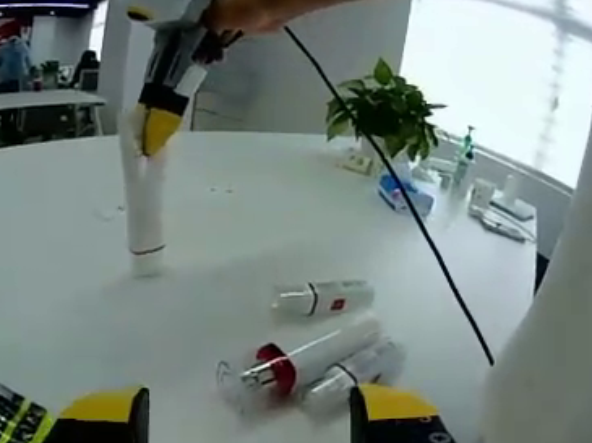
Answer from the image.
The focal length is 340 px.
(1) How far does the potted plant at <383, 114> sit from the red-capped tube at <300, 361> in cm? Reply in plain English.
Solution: The distance from the red-capped tube at <300, 361> to the potted plant at <383, 114> is 89.8 centimeters.
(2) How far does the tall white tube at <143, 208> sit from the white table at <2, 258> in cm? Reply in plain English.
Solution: The distance from the white table at <2, 258> to the tall white tube at <143, 208> is 20.4 centimeters.
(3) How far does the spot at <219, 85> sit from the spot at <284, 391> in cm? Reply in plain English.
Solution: The distance from the spot at <284, 391> to the spot at <219, 85> is 365.9 centimeters.
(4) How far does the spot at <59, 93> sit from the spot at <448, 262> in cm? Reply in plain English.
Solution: The distance from the spot at <448, 262> to the spot at <59, 93> is 299.7 centimeters.
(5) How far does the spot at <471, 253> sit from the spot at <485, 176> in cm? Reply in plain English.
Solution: The distance from the spot at <485, 176> to the spot at <471, 253> is 168.4 centimeters.
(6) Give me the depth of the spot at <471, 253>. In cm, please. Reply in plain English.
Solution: From the lens, the spot at <471, 253> is about 65.9 centimeters away.
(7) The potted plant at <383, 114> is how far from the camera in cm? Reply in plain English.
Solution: The depth at the potted plant at <383, 114> is 99.9 centimeters.
